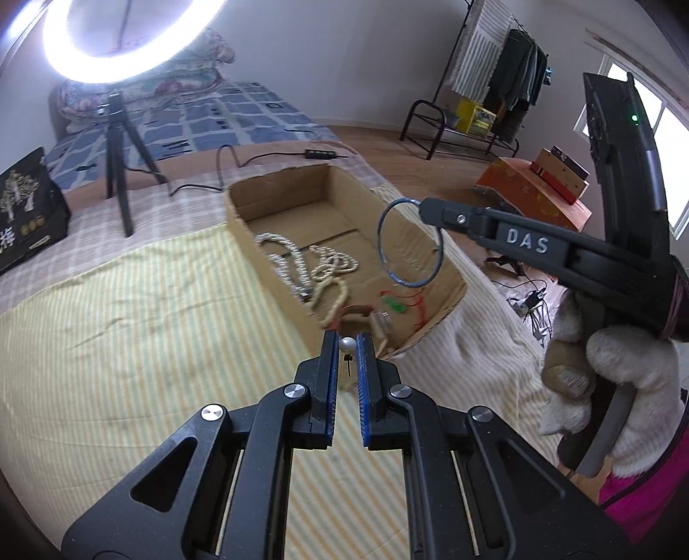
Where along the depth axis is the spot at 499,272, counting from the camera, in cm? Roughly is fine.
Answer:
99 cm.
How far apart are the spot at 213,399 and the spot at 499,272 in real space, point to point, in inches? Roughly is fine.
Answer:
44 in.
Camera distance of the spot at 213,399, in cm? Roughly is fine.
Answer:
18 cm.
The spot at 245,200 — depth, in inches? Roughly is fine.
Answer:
12 in.
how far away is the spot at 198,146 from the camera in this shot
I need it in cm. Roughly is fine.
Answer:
50 cm.
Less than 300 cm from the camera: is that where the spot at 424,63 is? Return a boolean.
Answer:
True
